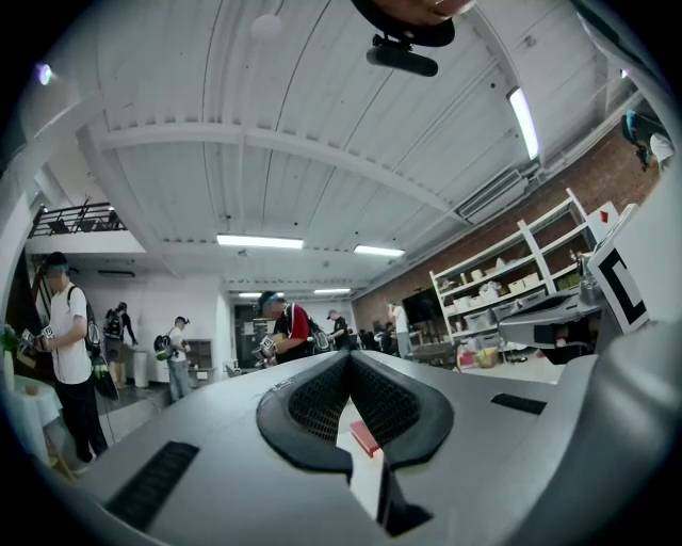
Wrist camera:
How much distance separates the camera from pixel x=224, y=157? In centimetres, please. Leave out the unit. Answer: 125.2
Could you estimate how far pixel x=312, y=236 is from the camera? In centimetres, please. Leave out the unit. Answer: 293.8
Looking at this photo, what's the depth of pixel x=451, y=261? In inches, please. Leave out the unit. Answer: 139.3
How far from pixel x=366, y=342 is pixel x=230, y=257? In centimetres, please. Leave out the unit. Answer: 448.7
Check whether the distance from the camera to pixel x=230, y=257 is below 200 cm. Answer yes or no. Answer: no
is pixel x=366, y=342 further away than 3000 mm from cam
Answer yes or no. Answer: yes
